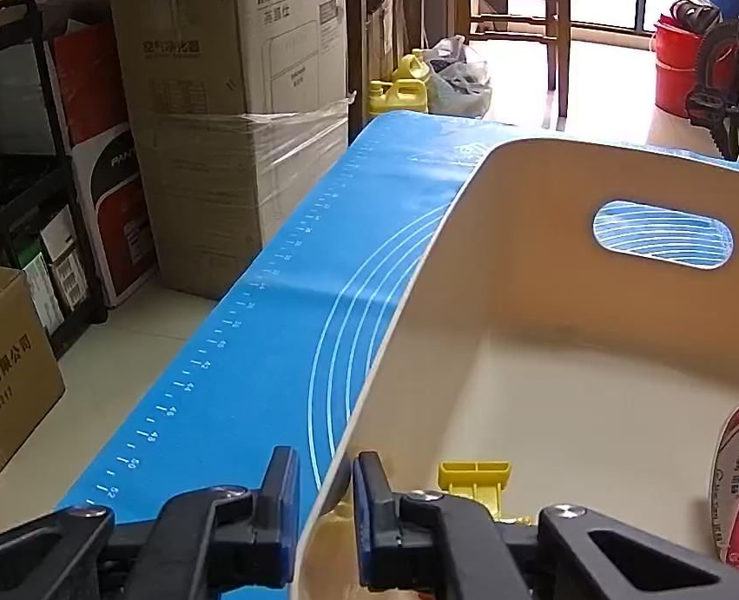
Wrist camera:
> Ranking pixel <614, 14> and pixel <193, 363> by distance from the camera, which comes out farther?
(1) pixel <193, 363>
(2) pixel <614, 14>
2
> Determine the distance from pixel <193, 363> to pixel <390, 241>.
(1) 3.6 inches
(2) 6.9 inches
2
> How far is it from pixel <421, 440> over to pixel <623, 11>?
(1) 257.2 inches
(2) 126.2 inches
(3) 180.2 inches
2
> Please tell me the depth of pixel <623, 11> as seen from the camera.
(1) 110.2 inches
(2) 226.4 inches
1
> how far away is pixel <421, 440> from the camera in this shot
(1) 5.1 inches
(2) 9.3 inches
2
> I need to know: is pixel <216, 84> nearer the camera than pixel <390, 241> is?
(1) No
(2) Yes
1
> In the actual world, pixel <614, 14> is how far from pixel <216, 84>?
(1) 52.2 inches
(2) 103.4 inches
2
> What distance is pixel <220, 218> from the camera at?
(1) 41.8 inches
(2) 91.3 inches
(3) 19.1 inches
1
